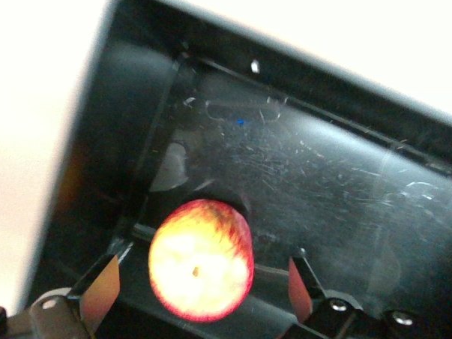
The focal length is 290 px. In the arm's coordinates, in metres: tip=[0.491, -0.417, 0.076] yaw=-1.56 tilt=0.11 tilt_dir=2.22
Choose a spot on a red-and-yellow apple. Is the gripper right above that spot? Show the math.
Red-and-yellow apple: at (202, 261)
Spot straight below the gripper: (206, 263)
Gap right in the picture: about -0.003 m
Gap up in the picture: about 0.001 m
Picture right, in the arm's axes = (cos(yaw), sin(yaw)) = (cos(-1.56), sin(-1.56)) = (0.011, -1.000)
Picture up, in the arm's axes = (-sin(yaw), cos(yaw)) = (1.000, 0.011)
Move = gap right * picture right + gap up * picture up = -0.003 * (0.011, -1.000) + 0.001 * (1.000, 0.011) = (0.001, 0.003) m
Goal = tip + move = (0.491, -0.417) + (0.001, 0.003) = (0.492, -0.414) m
Distance to move = sqrt(0.001^2 + 0.003^2) = 0.003 m
Lined up (within 0.02 m)? 0.003 < 0.02, so yes
